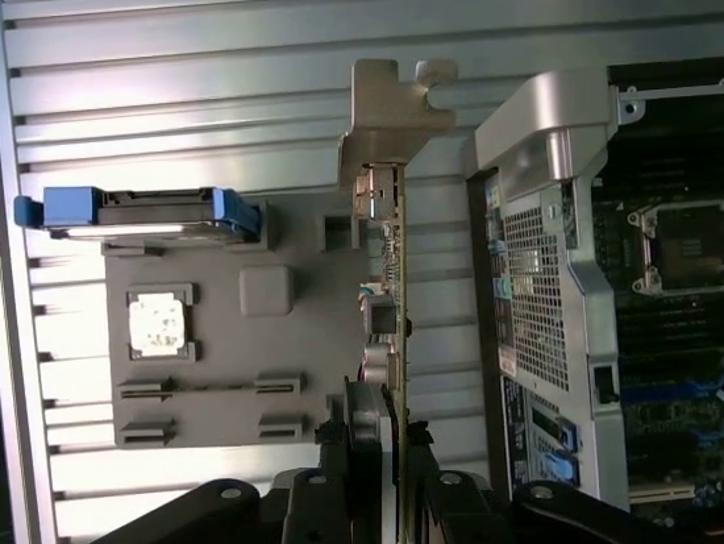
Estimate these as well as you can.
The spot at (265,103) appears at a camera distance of 0.44m.
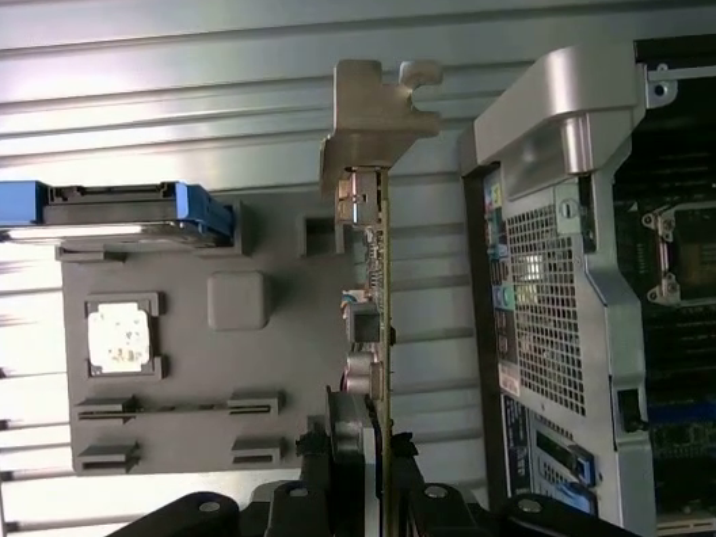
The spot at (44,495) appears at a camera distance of 0.39m.
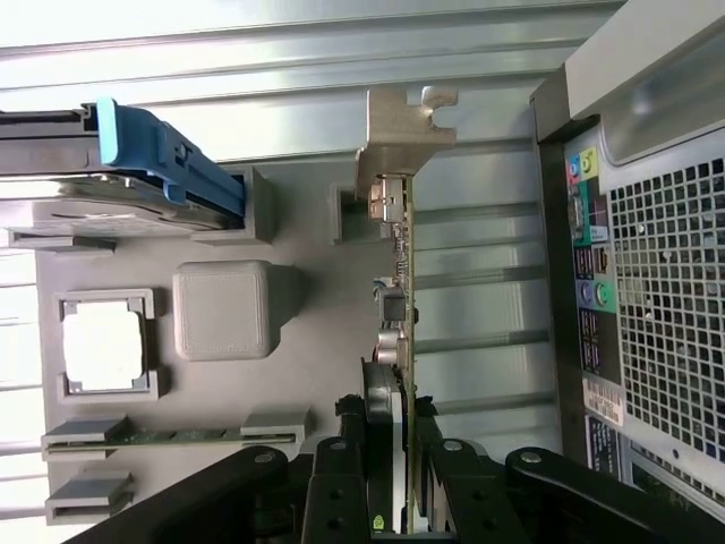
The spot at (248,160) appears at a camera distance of 0.27m.
